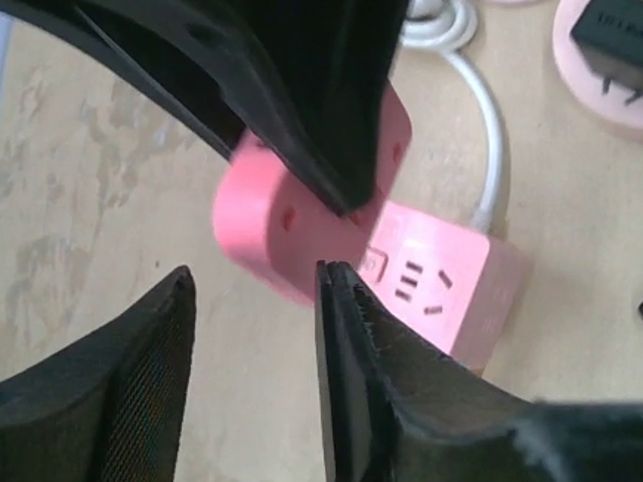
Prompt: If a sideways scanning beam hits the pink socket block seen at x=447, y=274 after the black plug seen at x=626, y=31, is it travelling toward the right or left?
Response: Left.

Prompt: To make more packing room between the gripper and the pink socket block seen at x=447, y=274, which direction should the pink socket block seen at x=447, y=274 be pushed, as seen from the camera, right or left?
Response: Right.

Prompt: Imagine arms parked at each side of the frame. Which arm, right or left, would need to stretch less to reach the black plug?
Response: Right.

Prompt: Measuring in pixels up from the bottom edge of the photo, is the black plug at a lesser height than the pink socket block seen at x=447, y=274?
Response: No.

